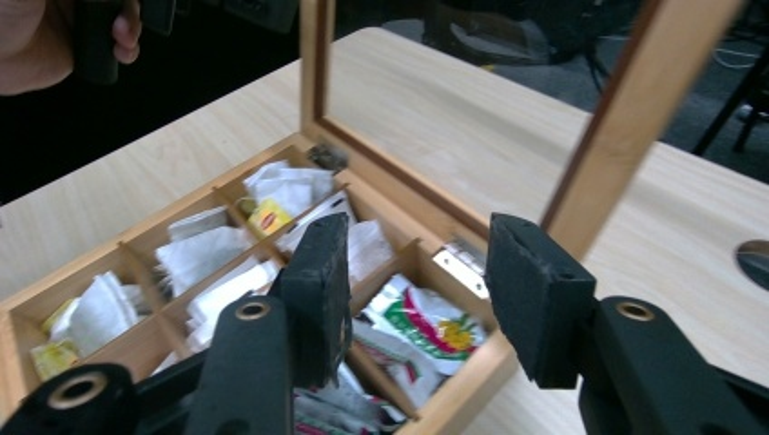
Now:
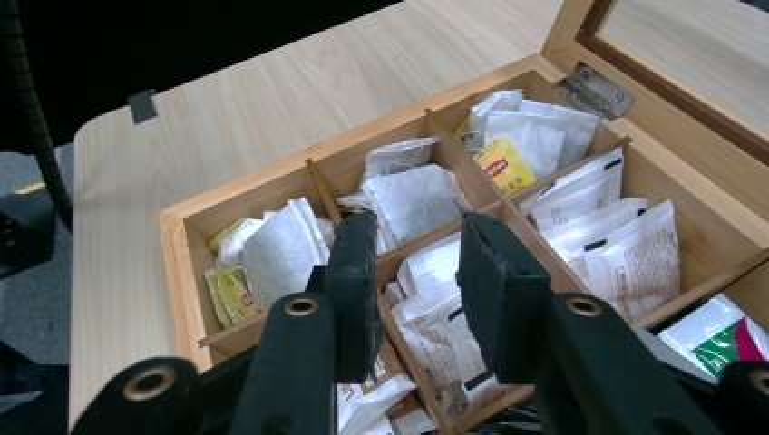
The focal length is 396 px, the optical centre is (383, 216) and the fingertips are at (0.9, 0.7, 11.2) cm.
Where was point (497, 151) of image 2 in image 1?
[267, 208]
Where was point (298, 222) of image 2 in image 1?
[103, 290]
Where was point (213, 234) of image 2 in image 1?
[43, 318]
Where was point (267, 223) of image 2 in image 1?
[83, 297]
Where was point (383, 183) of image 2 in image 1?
[171, 249]
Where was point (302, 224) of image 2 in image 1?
[106, 291]
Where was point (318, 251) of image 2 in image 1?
[122, 308]
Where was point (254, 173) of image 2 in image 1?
[73, 261]
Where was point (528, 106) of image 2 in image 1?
[284, 172]
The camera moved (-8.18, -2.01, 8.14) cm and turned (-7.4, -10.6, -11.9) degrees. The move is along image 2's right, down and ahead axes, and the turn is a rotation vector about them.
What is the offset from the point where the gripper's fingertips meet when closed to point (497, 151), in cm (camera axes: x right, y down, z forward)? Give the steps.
In image 1: (267, 208)
Lens distortion: small
With the camera's turn undone = (267, 208) rotated by (7.4, 10.6, 11.9) degrees = (351, 142)
Disparity in x = 351 − 497 = -146 px
Pixels from centre = 351 − 383 = -32 px
Depth = (focal length × move right − pixels from centre × move ahead) ÷ disparity = (396 × (-8.18) − (-32) × 8.14) ÷ (-146) = (-3239.28 − (-260.48)) ÷ (-146) = -2978.8 ÷ (-146) = 20.4 cm
Right of the camera = (x − centre x) × depth ÷ focal length = (497 − 383) × 20.4 ÷ 396 = 5.9 cm
Down from the camera = (y − centre y) × depth ÷ focal length = (151 − 216) × 20.4 ÷ 396 = -3.3 cm
Offset = (right, down, depth) − fingertips = (5.9, -3.3, 20.4) − (0.9, 0.7, 11.2) = (5.0, -4.0, 9.2) cm
Between the fingers? no
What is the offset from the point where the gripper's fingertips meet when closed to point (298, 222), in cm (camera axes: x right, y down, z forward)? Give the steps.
In image 1: (103, 290)
Lens distortion: small
With the camera's turn undone = (103, 290) rotated by (7.4, 10.6, 11.9) degrees = (199, 188)
Disparity in x = 199 − 298 = -99 px
Pixels from centre = 199 − 383 = -184 px
Depth = (focal length × move right − pixels from centre × move ahead) ÷ disparity = (396 × (-8.18) − (-184) × 8.14) ÷ (-99) = (-3239.28 − (-1497.76)) ÷ (-99) = -1741.52 ÷ (-99) = 17.6 cm
Right of the camera = (x − centre x) × depth ÷ focal length = (298 − 383) × 17.6 ÷ 396 = -3.8 cm
Down from the camera = (y − centre y) × depth ÷ focal length = (222 − 216) × 17.6 ÷ 396 = 0.3 cm
Offset = (right, down, depth) − fingertips = (-3.8, 0.3, 17.6) − (0.9, 0.7, 11.2) = (-4.7, -0.4, 6.4) cm
Between the fingers? no
